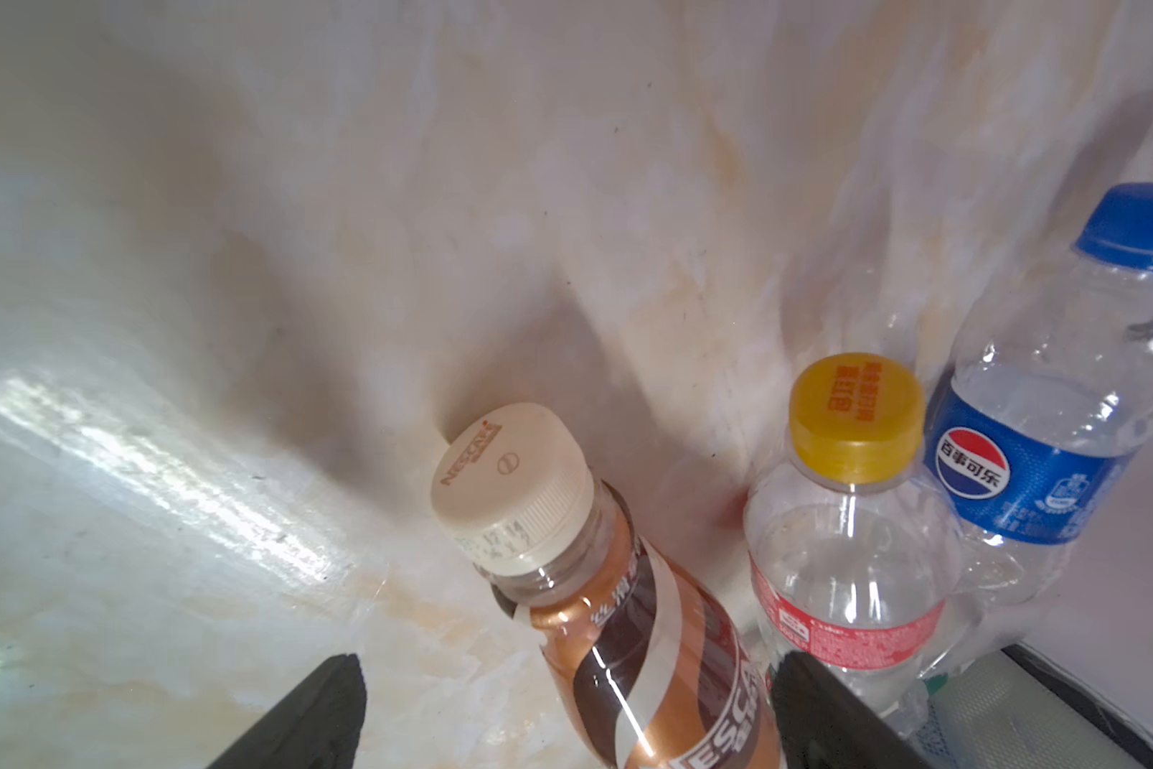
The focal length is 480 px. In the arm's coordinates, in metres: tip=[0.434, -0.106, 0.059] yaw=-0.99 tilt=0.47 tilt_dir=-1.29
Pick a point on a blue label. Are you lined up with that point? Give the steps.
Blue label: at (1024, 489)
Going straight down, the gripper lands at: (534, 629)
Gap right in the picture ~ 0.185 m
Gap up in the picture ~ -0.026 m (as if seen from straight overhead; perspective puts the point's pixel above the landing spot)
Picture right, in the arm's axes = (cos(yaw), sin(yaw)) = (cos(-0.99), sin(-0.99)) = (0.549, -0.836)
Picture up, in the arm's axes = (-sin(yaw), cos(yaw)) = (0.836, 0.549)
Move = gap right * picture right + gap up * picture up = 0.185 * (0.549, -0.836) + (-0.026) * (0.836, 0.549) = (0.080, -0.169) m
Goal = tip + move = (0.434, -0.106) + (0.080, -0.169) = (0.514, -0.275) m
Length of the move = sqrt(0.080**2 + (-0.169)**2) = 0.187 m
Lined up (within 0.02 m)? 0.187 >= 0.02, so no
